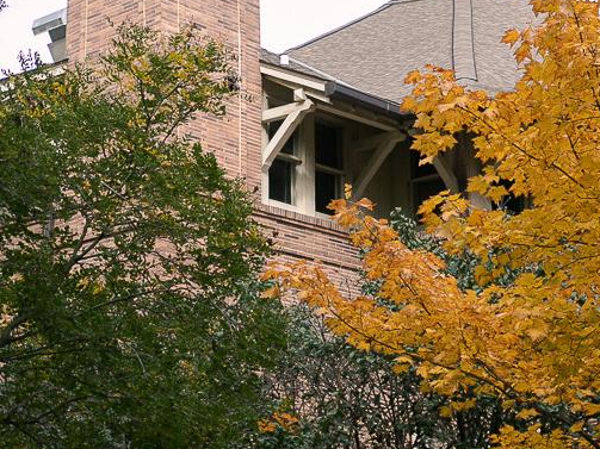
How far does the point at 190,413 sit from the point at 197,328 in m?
0.65

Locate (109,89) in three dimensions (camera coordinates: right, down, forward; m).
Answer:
(-1.92, -1.35, 14.52)

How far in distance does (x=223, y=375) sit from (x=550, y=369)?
388 centimetres

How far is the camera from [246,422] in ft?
38.2

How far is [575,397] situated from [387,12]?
17748mm

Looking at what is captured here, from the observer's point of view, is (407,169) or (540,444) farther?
(407,169)

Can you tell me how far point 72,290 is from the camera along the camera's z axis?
35.0ft

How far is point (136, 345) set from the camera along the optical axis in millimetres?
10771

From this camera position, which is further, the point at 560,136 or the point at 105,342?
the point at 105,342

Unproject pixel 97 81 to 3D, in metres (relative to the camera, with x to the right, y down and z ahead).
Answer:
(-2.18, -1.54, 15.52)

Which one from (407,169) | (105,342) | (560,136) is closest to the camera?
(560,136)

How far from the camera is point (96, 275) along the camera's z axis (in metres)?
10.9

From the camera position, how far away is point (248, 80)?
1893 centimetres

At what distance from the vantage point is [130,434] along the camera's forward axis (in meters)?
11.2

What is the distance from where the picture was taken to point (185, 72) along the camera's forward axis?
1161 cm

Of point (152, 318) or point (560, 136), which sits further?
point (152, 318)

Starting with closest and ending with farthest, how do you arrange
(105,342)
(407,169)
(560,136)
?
(560,136) < (105,342) < (407,169)

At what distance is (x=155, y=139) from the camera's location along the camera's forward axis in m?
11.5

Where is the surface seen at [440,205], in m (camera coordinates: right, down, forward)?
(0.79, -0.11, 8.47)

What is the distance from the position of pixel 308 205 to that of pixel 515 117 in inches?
489

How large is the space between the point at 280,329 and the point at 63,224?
3444 mm

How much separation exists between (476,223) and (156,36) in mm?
5890

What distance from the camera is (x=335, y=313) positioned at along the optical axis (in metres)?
8.83
